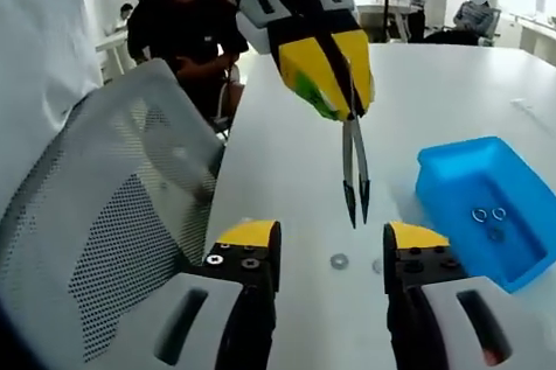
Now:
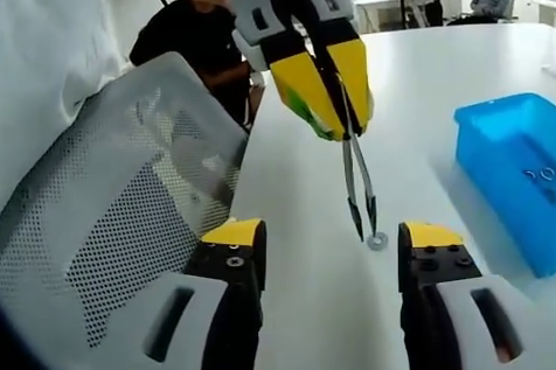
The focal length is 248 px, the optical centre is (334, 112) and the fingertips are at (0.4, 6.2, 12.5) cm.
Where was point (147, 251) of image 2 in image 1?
[136, 259]
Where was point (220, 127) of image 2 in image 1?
[196, 133]
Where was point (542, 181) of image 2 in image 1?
[492, 220]
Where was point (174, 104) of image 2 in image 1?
[155, 110]
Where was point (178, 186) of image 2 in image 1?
[160, 194]
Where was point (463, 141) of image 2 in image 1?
[423, 179]
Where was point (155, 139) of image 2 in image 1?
[140, 147]
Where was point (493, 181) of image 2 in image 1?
[446, 217]
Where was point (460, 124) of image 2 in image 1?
[422, 164]
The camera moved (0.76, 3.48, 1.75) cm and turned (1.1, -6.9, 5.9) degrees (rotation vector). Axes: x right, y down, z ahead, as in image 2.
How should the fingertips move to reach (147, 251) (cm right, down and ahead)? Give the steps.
Match in image 1: (136, 259)
Lens distortion: too large to triangulate
Estimated depth ~ 13.3 cm
Right of the camera ~ -15.1 cm
Down from the camera ~ 11.2 cm
Offset = (right, down, depth) - fingertips = (-15.1, 11.2, 13.3) - (0.4, 6.2, 12.5) = (-15.5, 5.0, 0.8) cm
Between the fingers? no
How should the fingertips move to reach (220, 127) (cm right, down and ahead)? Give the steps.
Match in image 1: (196, 133)
Lens distortion: too large to triangulate
Estimated depth ~ 29.5 cm
Right of the camera ~ -14.7 cm
Down from the camera ~ 1.9 cm
Offset = (right, down, depth) - fingertips = (-14.7, 1.9, 29.5) - (0.4, 6.2, 12.5) = (-15.1, -4.3, 17.0) cm
Between the fingers? no
